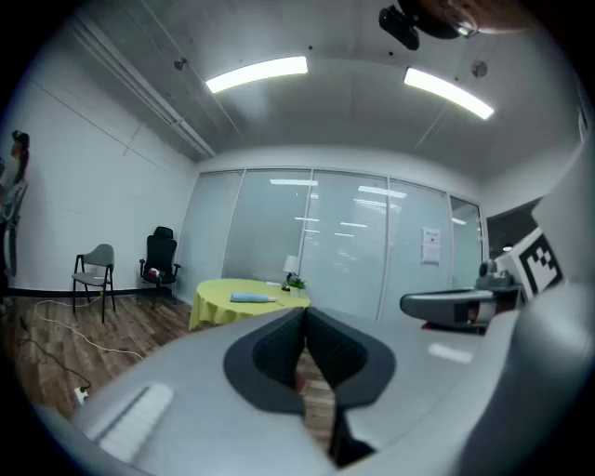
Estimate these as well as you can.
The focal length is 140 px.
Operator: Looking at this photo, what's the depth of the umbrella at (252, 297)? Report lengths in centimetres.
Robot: Around 89.6 cm.
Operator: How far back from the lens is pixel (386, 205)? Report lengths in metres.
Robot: Roughly 1.695 m from the viewpoint.
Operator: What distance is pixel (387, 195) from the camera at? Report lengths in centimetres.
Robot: Looks like 171.6 cm.
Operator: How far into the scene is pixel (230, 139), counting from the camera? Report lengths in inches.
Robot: Close to 90.7 in.
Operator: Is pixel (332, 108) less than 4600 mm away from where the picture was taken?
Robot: Yes
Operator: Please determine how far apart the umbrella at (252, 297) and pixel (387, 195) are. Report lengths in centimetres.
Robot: Roughly 199.9 cm.
